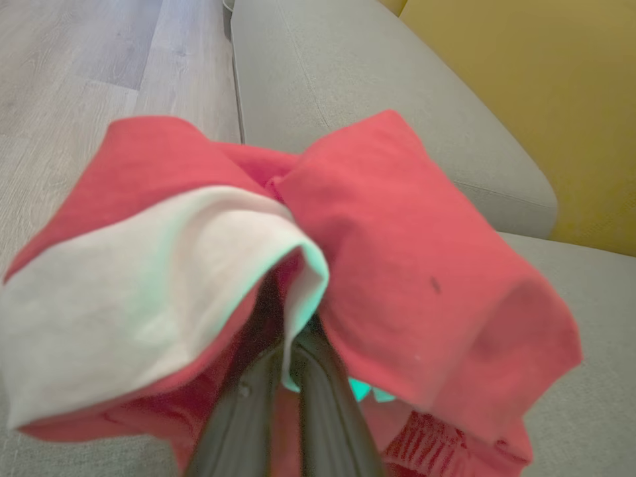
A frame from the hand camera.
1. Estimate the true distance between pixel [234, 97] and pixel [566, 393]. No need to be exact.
~1126 millimetres
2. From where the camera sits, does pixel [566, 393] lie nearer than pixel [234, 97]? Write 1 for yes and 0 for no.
1
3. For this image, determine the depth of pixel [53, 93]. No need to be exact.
~767 millimetres
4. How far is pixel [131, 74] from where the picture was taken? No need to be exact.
~952 millimetres
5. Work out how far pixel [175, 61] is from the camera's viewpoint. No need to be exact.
~1106 millimetres
